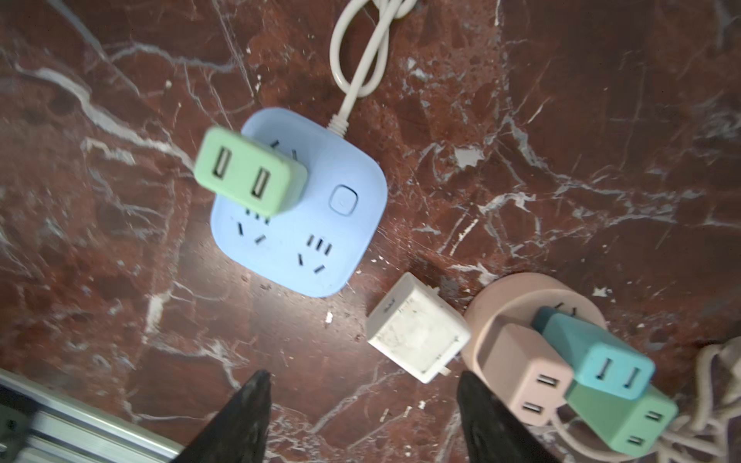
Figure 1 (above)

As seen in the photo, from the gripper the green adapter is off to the left.
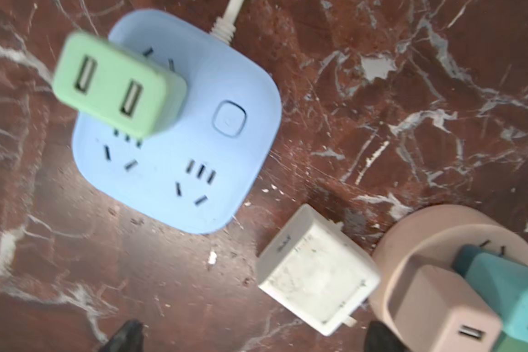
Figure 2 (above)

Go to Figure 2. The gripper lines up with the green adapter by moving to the left.
